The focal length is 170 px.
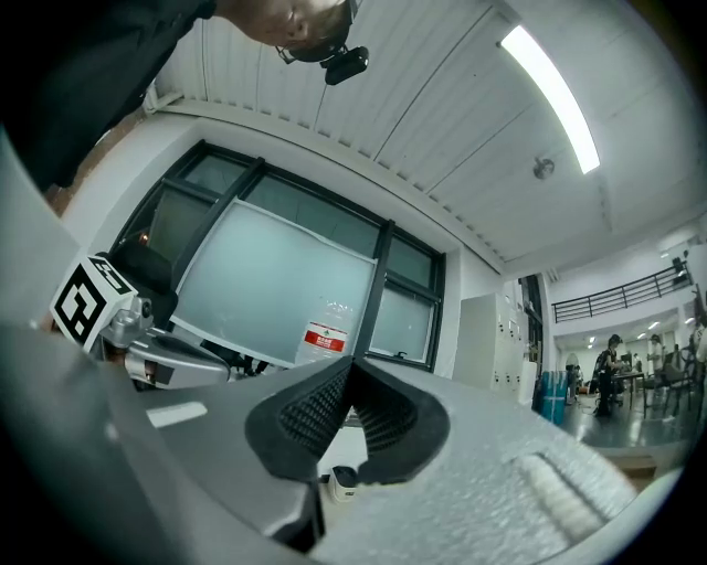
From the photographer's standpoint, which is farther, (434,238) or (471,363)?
(434,238)

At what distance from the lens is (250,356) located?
1.115m

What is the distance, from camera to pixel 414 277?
2002 millimetres

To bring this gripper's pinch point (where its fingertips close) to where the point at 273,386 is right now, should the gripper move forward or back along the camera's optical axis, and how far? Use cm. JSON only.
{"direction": "back", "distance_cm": 4.8}

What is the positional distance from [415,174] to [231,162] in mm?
2098

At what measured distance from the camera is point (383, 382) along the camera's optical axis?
0.069m

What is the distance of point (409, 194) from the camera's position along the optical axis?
168.6 centimetres

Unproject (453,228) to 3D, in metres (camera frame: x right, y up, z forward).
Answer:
(1.235, 0.596, 1.854)

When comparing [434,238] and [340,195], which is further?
[434,238]

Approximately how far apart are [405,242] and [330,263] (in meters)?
1.086

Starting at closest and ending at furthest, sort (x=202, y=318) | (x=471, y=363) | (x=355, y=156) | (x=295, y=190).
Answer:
(x=202, y=318)
(x=471, y=363)
(x=355, y=156)
(x=295, y=190)

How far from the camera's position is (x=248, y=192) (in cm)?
144.7

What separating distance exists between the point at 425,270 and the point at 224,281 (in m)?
2.218

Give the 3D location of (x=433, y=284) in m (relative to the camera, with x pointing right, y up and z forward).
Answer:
(1.039, -0.095, 2.054)

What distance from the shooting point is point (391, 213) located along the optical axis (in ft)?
5.984

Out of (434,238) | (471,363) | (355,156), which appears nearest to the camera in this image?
(471,363)

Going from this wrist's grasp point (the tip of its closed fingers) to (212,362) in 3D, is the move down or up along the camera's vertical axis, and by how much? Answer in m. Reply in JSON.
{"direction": "down", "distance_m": 0.034}

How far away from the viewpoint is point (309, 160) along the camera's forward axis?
1.437 meters

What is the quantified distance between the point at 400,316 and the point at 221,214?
1.994 m

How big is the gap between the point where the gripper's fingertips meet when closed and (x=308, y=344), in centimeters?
69.9

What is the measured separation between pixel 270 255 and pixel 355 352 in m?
1.104

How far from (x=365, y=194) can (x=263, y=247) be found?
3.789ft

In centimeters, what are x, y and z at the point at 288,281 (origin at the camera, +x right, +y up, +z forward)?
(-54.9, -4.3, 135.7)

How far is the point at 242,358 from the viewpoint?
43.68 inches

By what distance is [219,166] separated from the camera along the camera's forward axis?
4.565 ft

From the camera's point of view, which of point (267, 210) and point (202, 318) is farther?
point (267, 210)

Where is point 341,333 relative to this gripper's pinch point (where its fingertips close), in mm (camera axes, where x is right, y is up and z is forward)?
(-50, -217, 660)
